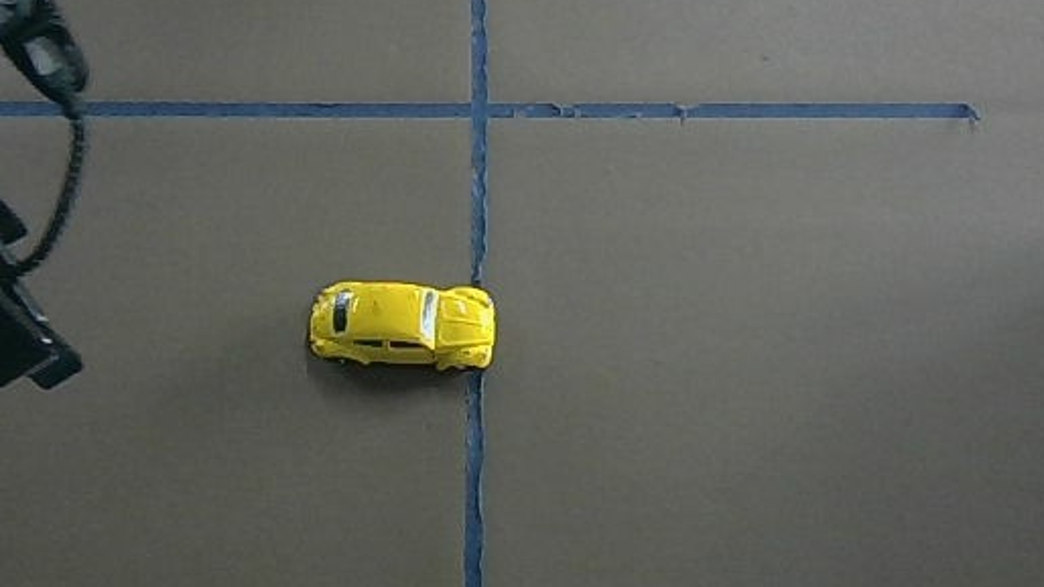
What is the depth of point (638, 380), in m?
0.834
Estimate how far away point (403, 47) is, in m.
0.915
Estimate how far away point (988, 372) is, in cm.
84.1
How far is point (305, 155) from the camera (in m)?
0.888
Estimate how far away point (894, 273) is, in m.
0.861
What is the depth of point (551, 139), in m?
0.892
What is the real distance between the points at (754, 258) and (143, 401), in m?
0.374
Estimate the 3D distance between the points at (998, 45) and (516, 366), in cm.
38.1
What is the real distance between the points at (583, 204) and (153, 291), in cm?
26.6
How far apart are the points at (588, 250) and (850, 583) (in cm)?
24.6
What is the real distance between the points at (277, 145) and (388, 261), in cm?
10.8
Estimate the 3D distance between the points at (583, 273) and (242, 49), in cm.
26.3
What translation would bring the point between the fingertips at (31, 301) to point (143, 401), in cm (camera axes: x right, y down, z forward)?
1.6, 6.0, 14.5
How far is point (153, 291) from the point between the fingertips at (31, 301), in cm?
17.2
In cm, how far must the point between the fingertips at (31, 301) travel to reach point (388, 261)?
23.6
